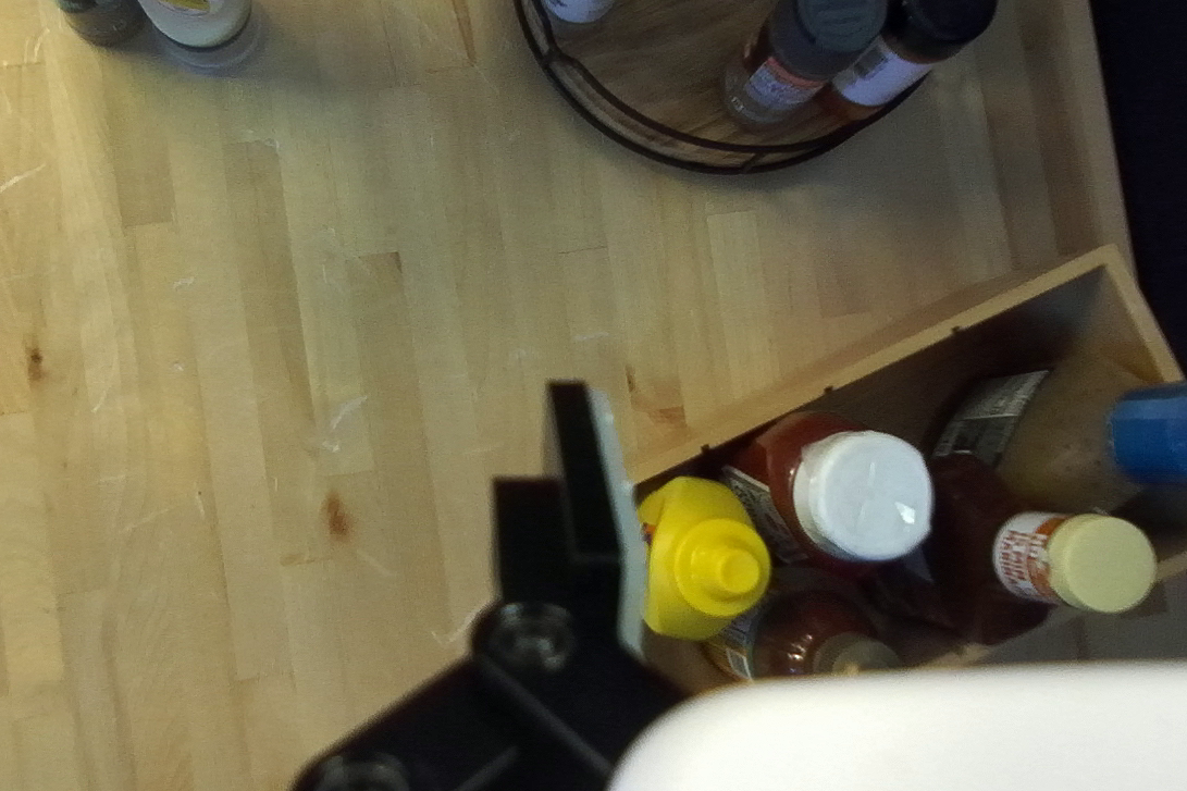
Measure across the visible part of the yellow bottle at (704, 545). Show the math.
Physical size: about 6.8 cm
Edges: (700, 478), (711, 636)
Size in the image = sqrt((711 - 700)^2 + (636 - 478)^2) = 158 px
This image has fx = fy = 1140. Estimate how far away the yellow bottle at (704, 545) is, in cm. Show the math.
Distance = focal length * physical size / size in the image = 1140 * 6.8 / 158 = 49.1 cm
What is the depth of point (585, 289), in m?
0.61
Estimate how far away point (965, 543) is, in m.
0.49
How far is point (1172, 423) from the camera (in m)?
0.41
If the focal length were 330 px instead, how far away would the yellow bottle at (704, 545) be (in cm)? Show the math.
Distance = focal length * physical size / size in the image = 330 * 6.8 / 158 = 14.2 cm
